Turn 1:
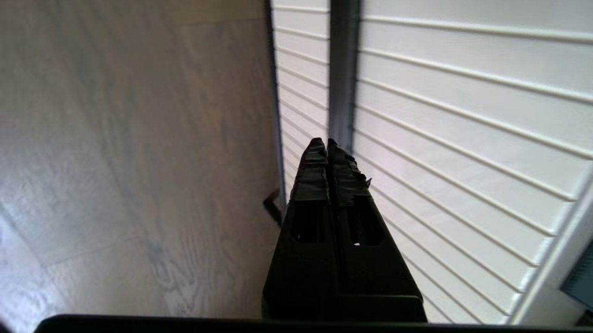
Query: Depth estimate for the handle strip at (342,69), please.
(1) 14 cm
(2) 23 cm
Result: 2
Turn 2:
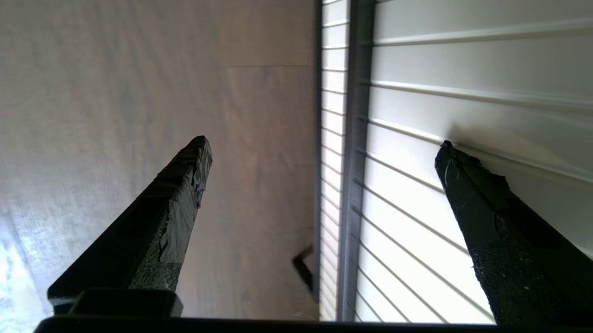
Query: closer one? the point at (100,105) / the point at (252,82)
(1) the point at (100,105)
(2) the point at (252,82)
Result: 1
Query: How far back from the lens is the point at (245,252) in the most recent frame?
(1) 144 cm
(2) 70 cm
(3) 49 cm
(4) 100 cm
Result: 3
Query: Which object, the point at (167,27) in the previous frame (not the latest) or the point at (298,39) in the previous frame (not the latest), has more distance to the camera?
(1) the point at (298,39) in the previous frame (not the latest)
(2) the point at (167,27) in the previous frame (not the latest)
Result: 2
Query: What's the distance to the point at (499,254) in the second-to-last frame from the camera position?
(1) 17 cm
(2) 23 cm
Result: 1
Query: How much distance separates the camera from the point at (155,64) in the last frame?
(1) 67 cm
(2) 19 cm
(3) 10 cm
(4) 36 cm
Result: 4
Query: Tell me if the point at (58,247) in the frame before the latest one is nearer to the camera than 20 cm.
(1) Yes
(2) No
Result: 2
